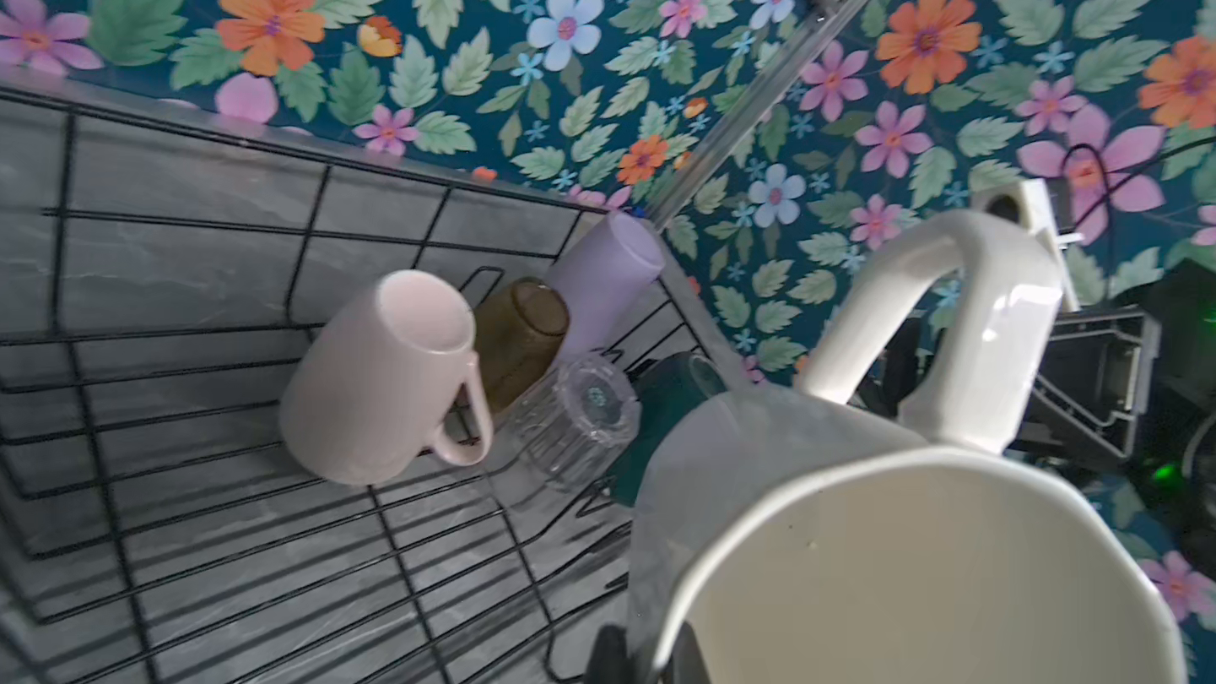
<question>Which side edge of the image is the lilac tumbler not nearer to than the white mug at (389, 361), left or right?</question>
<answer>Left</answer>
<question>Were the wrist camera rolled upside down about its lens axis, would the lilac tumbler show up to the left or right of the white mug?</question>
<answer>Left</answer>
<question>Suppose you skip the lilac tumbler except when it is nearer the camera than the white mug. Do you skip the lilac tumbler?</question>
<answer>Yes</answer>
<question>In a camera coordinate system whose z axis points into the scene, would the lilac tumbler sit at a lower z than the white mug?</question>
<answer>No</answer>
